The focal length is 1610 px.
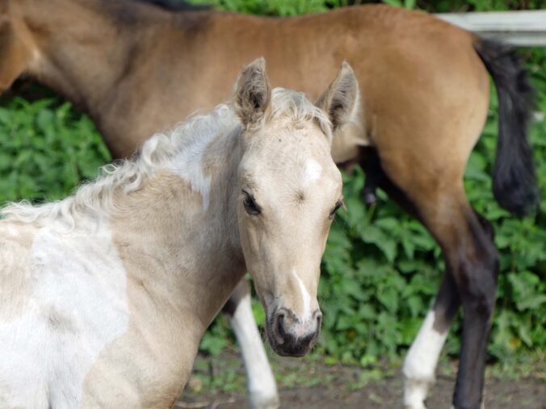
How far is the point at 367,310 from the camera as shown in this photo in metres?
9.71

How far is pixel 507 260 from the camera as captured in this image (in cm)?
948

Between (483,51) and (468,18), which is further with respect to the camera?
(468,18)

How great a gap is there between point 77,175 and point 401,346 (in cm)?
225

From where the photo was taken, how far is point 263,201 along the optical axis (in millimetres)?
4395

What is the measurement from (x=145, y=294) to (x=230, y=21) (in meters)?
4.02

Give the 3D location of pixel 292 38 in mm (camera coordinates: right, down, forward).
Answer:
(103, -865, 8368)

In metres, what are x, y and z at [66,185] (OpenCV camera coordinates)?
(-1.22, -0.11, 9.53)

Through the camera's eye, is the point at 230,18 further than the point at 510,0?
No

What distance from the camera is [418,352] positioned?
8.00 metres

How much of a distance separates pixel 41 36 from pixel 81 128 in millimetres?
980

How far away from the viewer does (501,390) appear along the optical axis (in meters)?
8.78

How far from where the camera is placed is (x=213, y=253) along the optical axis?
490cm

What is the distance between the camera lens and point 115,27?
28.9ft

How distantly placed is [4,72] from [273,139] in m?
4.38

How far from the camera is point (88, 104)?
8.79 m

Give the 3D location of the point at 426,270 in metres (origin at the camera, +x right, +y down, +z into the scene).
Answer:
(0.92, 0.40, 9.65)

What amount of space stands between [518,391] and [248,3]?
2.95m

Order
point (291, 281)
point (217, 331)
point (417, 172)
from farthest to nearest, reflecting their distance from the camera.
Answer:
point (217, 331) → point (417, 172) → point (291, 281)

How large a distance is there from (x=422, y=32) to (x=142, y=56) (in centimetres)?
151

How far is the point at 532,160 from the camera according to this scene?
8.29 m

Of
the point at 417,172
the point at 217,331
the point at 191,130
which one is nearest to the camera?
the point at 191,130

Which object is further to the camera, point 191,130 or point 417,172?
point 417,172
